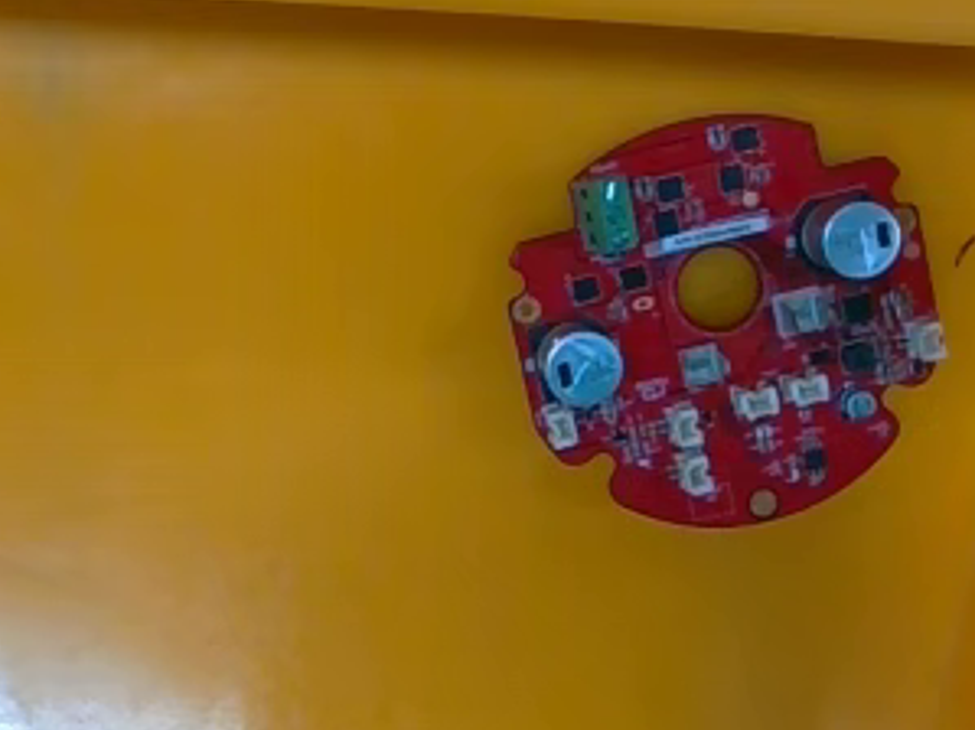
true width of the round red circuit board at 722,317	9.0 centimeters.
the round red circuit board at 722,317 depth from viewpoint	28.3 centimeters.
